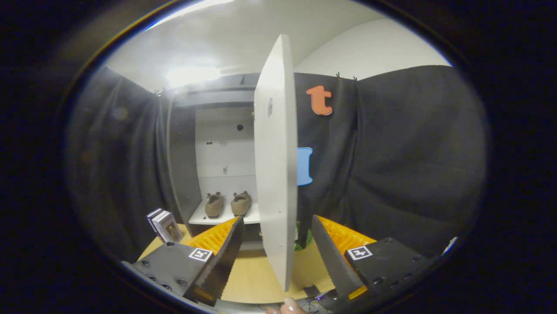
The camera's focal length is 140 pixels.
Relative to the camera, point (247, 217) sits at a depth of 58 centimeters.
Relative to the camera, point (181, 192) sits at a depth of 48 centimeters.
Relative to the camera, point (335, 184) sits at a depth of 107 centimeters.
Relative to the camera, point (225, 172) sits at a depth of 77 centimeters.
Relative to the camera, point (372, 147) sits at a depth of 85 centimeters.
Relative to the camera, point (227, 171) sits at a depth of 77 centimeters.
